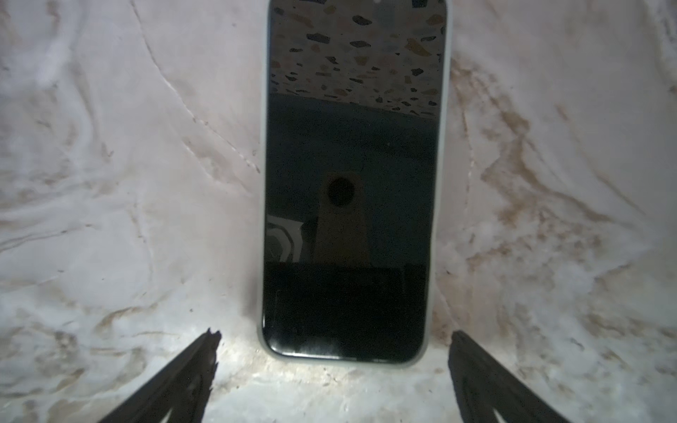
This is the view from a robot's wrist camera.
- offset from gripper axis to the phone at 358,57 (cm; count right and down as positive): [1.2, -9.6]
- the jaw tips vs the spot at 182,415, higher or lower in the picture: higher
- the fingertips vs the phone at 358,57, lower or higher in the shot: lower
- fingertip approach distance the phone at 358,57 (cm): 5.1
